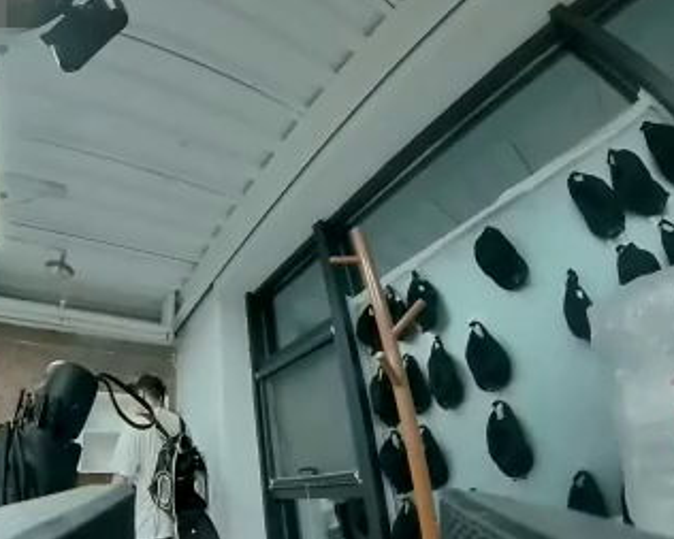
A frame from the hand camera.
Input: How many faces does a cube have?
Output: Six
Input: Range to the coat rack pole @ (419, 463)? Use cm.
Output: 53
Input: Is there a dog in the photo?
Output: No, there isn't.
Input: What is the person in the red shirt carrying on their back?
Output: The person's shirt is white, not red, and they are carrying a dark backpack.
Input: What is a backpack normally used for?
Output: Carrying belongings on your back
